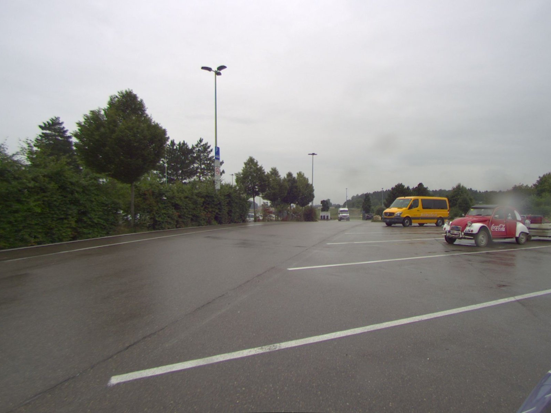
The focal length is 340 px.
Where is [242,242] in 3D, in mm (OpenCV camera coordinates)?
(-1135, 1216, 12004)

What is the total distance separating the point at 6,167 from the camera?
34.2ft

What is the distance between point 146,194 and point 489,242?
14.6 meters

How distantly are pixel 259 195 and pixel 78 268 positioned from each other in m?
28.3

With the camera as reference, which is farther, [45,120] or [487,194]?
[487,194]

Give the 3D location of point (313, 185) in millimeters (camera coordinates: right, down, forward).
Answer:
(5260, -2748, 46788)

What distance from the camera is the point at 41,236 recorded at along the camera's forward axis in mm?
11297

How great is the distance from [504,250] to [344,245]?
16.7ft

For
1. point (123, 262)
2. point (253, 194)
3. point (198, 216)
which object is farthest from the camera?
point (253, 194)

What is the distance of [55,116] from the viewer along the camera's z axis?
48.4 metres

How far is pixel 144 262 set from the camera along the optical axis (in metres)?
8.06

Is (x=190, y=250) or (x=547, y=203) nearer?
(x=190, y=250)

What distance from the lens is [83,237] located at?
1268 centimetres

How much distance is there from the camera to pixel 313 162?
53062 mm

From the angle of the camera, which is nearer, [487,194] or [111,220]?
[111,220]

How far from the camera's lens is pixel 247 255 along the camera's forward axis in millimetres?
9142

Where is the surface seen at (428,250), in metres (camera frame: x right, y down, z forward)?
(4.77, 1.32, 10.52)

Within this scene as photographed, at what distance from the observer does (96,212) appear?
43.5ft

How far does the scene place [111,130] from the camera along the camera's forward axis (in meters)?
14.5

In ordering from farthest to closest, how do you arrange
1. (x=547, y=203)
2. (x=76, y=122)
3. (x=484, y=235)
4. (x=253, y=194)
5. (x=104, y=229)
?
(x=547, y=203) > (x=253, y=194) > (x=76, y=122) > (x=104, y=229) > (x=484, y=235)

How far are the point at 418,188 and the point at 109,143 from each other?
45034 mm

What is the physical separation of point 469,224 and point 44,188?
1467cm

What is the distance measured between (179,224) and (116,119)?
20.0 feet
